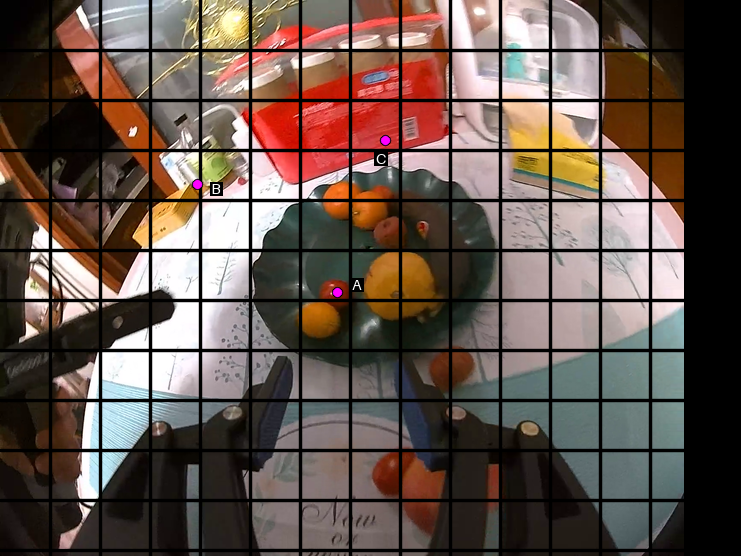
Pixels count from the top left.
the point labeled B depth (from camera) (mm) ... 493
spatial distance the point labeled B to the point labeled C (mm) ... 427
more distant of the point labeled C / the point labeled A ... point labeled C
